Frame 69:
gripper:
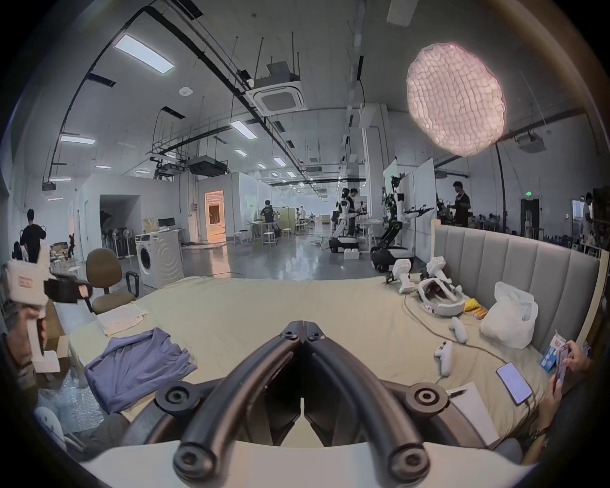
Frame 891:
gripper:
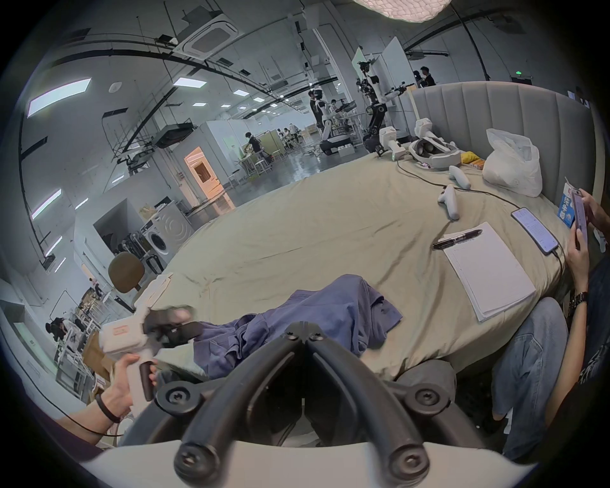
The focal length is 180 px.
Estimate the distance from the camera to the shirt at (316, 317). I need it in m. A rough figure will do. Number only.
0.3

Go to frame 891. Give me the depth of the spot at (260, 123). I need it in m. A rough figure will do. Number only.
6.1

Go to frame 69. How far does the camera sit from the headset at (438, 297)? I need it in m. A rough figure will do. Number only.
0.7

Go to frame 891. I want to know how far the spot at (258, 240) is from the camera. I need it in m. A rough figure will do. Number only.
0.7

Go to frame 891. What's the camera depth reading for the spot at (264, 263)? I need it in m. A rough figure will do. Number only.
0.5

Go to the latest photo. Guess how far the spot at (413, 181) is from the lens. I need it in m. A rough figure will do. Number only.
0.6

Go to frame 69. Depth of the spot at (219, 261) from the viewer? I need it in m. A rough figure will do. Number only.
4.1

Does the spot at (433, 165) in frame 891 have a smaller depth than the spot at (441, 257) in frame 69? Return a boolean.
True

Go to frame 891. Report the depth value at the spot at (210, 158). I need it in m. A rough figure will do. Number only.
6.0

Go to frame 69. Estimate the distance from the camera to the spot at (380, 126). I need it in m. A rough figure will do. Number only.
5.2

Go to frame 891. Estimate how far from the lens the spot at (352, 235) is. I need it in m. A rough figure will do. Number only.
0.5

